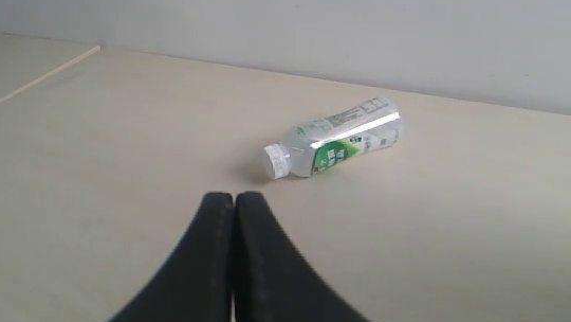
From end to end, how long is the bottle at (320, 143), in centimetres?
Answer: Roughly 17.8 cm.
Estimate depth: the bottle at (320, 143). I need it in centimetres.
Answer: Maybe 61.5 cm.
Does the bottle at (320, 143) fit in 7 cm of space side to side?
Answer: yes
